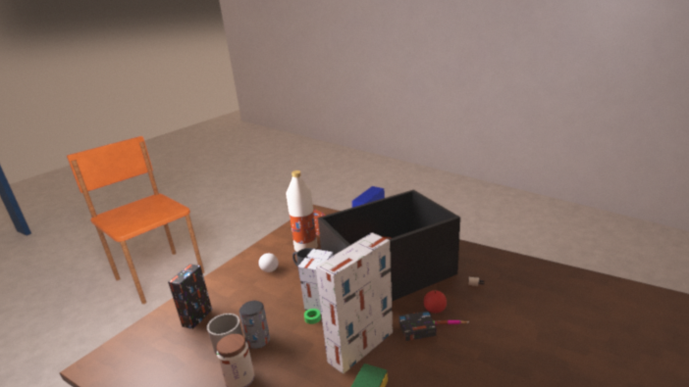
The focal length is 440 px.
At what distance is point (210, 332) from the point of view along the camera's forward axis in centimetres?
117.4

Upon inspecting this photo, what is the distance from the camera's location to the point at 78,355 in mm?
2272

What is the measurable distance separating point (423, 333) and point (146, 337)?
0.80 meters

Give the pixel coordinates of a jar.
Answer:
[235, 362]

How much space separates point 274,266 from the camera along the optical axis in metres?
1.53

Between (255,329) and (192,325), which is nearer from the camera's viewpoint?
(255,329)

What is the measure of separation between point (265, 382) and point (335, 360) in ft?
0.60

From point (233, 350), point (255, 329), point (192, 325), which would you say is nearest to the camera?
point (233, 350)

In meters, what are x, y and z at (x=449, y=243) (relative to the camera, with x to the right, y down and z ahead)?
(0.336, 0.164, 1.375)

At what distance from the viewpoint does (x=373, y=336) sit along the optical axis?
1159 millimetres

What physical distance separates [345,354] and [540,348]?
1.701ft

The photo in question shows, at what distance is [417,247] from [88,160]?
7.015ft

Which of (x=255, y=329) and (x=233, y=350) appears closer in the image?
(x=233, y=350)

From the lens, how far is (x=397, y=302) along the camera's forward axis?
1.34 m

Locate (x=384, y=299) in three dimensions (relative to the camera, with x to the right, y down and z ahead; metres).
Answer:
(0.108, 0.285, 1.149)

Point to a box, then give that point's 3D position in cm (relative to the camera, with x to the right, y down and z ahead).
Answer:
(190, 296), at (-44.5, 30.4, 128.8)

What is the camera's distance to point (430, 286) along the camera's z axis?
1401 mm

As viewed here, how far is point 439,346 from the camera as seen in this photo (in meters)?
1.16

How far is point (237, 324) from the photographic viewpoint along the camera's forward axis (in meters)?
1.24
